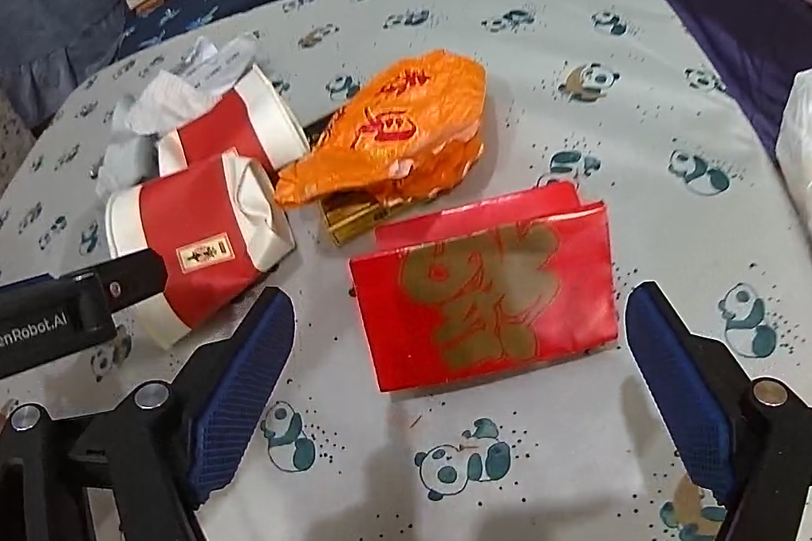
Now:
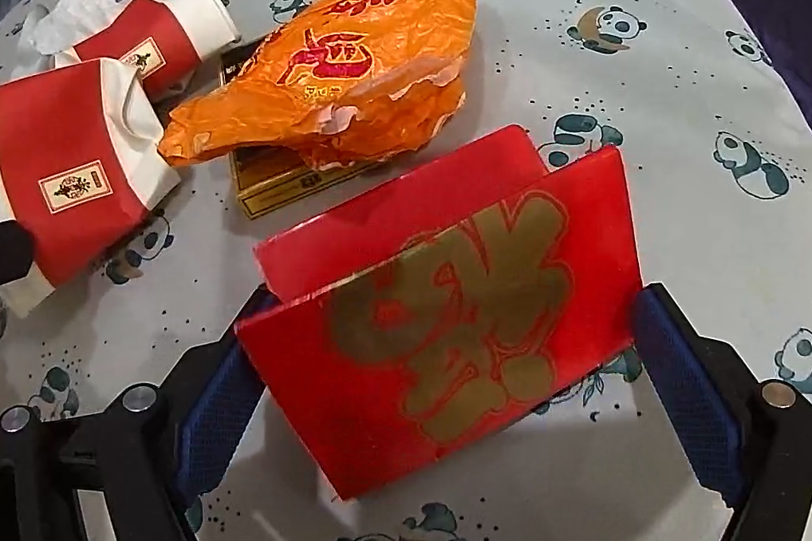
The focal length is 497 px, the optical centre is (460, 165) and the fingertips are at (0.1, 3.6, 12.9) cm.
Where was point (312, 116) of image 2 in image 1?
[386, 167]
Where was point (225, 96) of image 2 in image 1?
[315, 159]
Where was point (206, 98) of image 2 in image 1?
[302, 161]
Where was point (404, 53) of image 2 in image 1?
[437, 120]
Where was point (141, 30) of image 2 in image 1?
[232, 120]
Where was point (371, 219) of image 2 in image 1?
[425, 236]
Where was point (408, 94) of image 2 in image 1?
[444, 149]
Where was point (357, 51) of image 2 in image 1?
[405, 122]
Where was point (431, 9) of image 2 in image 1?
[453, 86]
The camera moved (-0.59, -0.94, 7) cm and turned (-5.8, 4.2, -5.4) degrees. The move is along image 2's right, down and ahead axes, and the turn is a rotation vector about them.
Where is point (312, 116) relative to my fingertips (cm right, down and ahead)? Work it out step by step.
Match in image 1: (386, 167)
Lens distortion: too large to triangulate
Depth ≈ 13.3 cm
Right of the camera ≈ -4.1 cm
Down from the camera ≈ -1.4 cm
From the fingertips = (right, down, depth) - fingertips = (-4.1, -1.4, 13.3) - (0.1, 3.6, 12.9) = (-4.2, -5.0, 0.4) cm
Is that point where the fingertips would close? no
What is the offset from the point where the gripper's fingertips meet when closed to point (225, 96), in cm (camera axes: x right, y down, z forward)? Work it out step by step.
Match in image 1: (315, 159)
Lens distortion: too large to triangulate
Depth ≈ 14.1 cm
Right of the camera ≈ -7.3 cm
Down from the camera ≈ -2.2 cm
From the fingertips = (right, down, depth) - fingertips = (-7.3, -2.2, 14.1) - (0.1, 3.6, 12.9) = (-7.4, -5.8, 1.2) cm
Is that point where the fingertips would close? no
